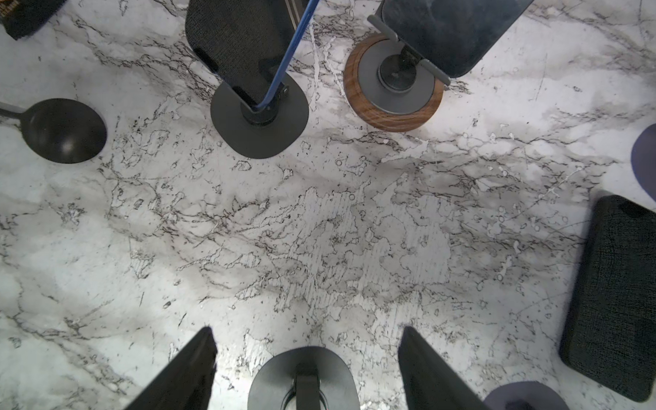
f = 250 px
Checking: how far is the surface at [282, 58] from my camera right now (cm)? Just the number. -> 13.5
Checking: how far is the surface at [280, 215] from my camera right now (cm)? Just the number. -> 21.0
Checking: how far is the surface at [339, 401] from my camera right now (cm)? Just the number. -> 18.9
